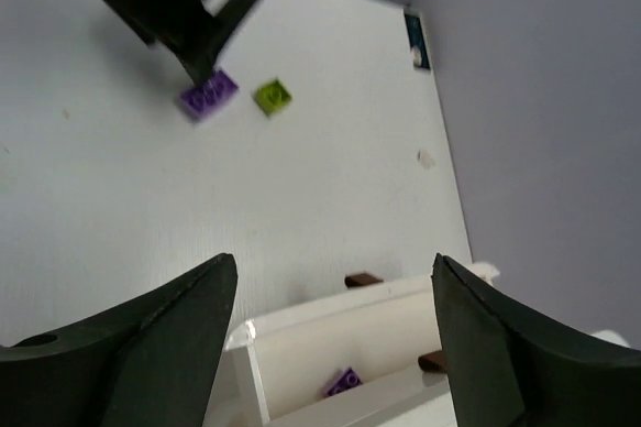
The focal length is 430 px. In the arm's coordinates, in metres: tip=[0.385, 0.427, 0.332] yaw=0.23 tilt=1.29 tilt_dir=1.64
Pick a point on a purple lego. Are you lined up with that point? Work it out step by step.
Purple lego: pixel (201, 100)
Spot straight below the gripper: (182, 335)
Offset right in the picture: about -0.018 m (as if seen from straight overhead; perspective puts the point's pixel right of the landing spot)
Offset up in the picture: about 0.244 m
Picture right, in the arm's axes = (cos(yaw), sin(yaw)) = (cos(0.23), sin(0.23)) = (0.974, 0.228)
Picture up, in the arm's axes = (-sin(yaw), cos(yaw)) = (-0.228, 0.974)
Move = offset right * picture right + offset up * picture up = -0.018 * (0.974, 0.228) + 0.244 * (-0.228, 0.974) = (-0.073, 0.234) m
Goal = tip + move = (0.385, 0.427) + (-0.073, 0.234) = (0.312, 0.661) m
Distance to move = sqrt((-0.073)^2 + 0.234^2) = 0.245 m
Lined up (within 0.02 m)? 0.245 >= 0.02, so no
